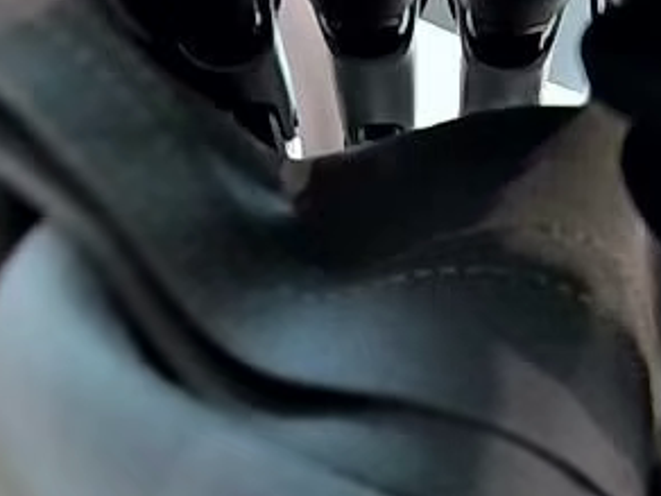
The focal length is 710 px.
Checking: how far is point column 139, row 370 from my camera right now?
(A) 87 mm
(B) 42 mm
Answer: A
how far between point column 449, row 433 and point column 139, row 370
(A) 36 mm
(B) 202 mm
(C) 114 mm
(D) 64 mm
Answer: A
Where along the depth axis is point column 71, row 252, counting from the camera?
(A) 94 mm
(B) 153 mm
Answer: A
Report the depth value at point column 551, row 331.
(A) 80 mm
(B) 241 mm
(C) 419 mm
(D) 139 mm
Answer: A
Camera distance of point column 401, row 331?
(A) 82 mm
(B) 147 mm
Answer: A
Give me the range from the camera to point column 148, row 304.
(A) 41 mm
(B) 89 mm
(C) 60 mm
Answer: B
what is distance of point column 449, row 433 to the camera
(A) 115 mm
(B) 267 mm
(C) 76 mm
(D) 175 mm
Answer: C
